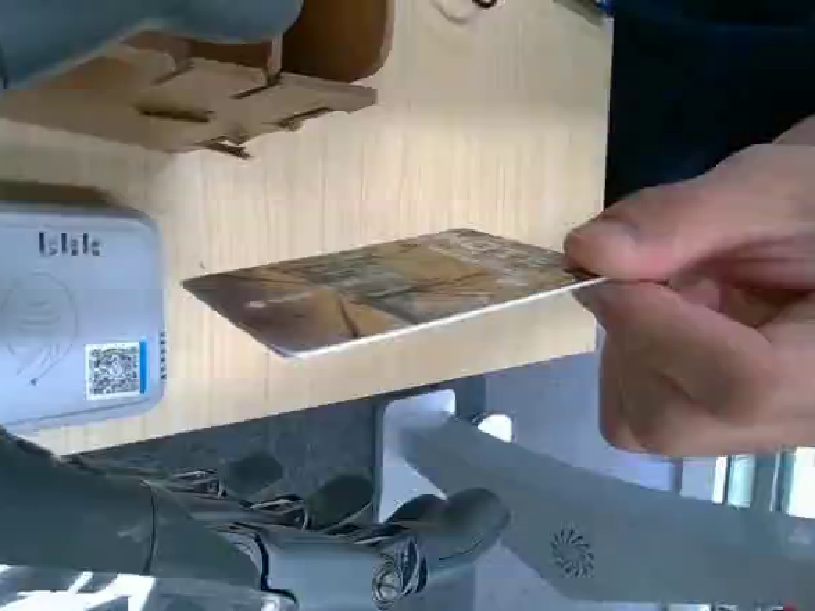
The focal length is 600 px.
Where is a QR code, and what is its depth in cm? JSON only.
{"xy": [115, 381], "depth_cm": 24.3}
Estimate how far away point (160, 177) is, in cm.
27.8
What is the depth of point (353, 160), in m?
0.357
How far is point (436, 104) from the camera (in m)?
0.401
